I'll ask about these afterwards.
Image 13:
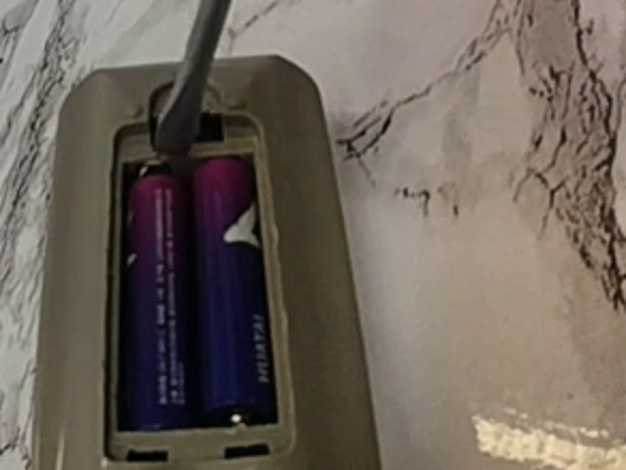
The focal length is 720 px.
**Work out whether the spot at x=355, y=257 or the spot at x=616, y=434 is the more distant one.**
spot at x=355, y=257

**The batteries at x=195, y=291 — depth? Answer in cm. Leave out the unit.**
10.4

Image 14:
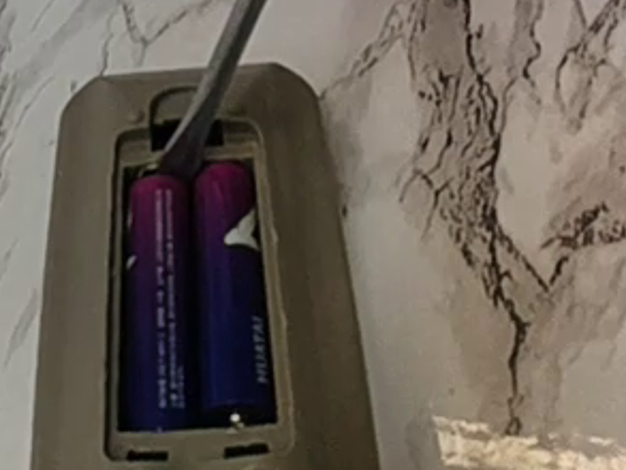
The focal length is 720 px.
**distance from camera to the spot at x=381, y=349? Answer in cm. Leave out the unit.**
11.9

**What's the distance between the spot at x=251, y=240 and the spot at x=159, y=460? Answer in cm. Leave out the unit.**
3.5

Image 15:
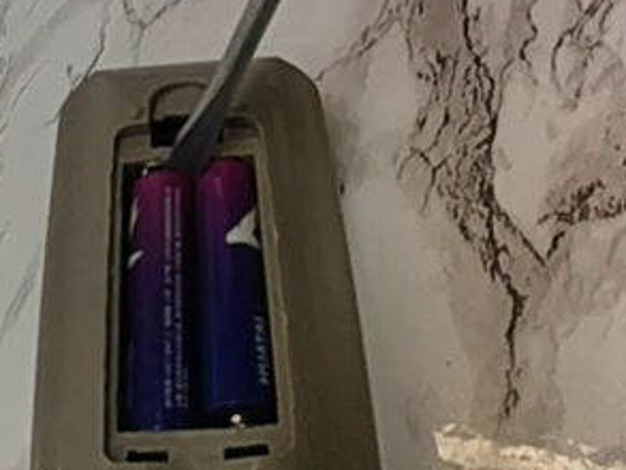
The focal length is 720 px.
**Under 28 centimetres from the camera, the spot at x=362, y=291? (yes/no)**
yes

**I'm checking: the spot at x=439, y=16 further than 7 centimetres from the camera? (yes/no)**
yes

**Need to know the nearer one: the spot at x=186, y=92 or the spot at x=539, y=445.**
spot at x=539, y=445

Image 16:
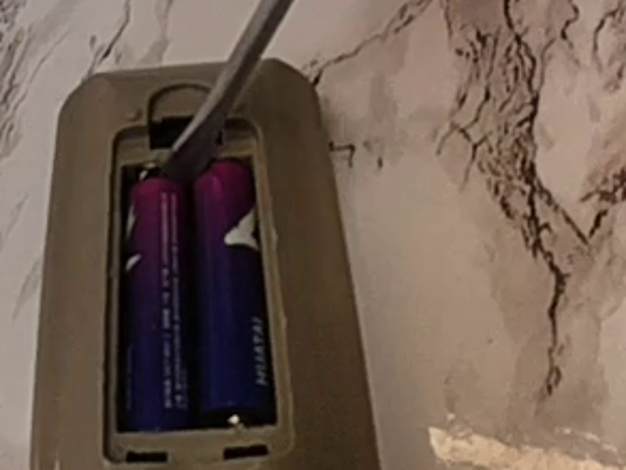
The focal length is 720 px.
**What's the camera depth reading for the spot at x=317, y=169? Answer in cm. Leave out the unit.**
11.8

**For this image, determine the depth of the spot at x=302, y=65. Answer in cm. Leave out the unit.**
15.0

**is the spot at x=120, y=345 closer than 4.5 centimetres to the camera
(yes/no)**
no

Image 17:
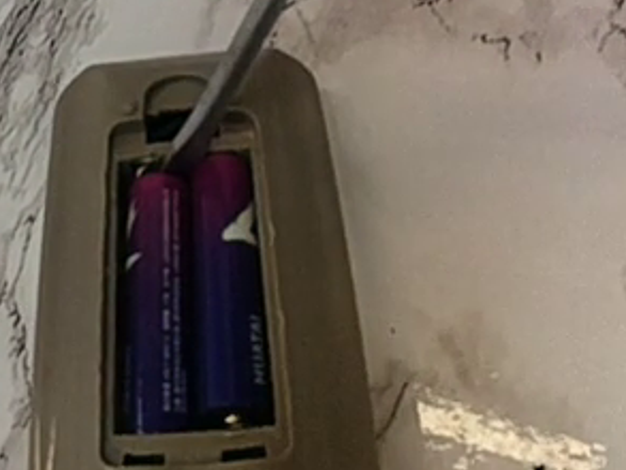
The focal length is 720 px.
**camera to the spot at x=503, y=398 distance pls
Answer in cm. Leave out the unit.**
10.6

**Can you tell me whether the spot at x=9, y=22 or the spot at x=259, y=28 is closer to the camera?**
spot at x=259, y=28

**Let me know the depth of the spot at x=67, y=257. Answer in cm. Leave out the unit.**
10.4

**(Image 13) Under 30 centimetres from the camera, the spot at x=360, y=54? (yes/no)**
yes

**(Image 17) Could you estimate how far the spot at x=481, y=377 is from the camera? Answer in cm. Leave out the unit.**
10.9

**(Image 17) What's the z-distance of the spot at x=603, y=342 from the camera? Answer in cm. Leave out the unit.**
10.2

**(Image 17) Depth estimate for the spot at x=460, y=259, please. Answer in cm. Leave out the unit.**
11.7

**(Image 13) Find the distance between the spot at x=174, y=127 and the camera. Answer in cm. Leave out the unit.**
11.1

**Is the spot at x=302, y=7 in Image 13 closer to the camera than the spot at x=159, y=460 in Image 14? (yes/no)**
no

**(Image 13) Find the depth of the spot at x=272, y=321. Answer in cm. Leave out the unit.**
10.1

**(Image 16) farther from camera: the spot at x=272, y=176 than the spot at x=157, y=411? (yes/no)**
yes

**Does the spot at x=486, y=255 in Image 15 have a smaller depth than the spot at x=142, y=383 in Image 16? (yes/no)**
no

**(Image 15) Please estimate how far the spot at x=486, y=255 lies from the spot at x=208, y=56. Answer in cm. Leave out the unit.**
8.8

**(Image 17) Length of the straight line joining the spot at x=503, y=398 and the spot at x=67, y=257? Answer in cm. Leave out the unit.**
6.9

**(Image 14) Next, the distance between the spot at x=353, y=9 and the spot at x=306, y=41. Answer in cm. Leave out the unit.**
1.3

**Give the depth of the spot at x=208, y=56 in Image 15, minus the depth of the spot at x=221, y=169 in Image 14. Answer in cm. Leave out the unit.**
5.5

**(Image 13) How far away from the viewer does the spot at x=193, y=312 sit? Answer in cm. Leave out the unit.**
10.2

